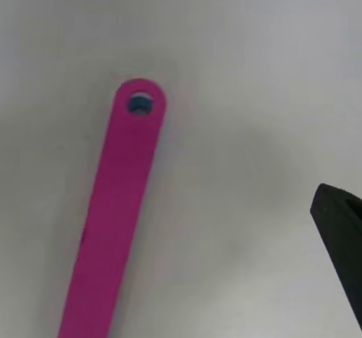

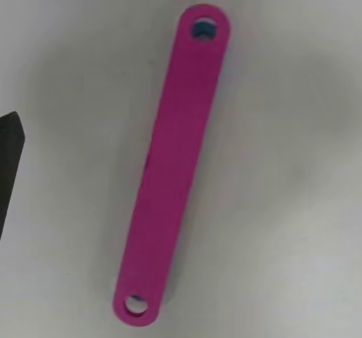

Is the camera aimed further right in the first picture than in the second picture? Yes
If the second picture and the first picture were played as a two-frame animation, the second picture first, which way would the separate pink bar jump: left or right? Left
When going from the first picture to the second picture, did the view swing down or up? Down
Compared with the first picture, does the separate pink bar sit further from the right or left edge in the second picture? Left
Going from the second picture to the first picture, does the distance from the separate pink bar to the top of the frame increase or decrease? Increase
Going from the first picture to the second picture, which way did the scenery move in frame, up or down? Up
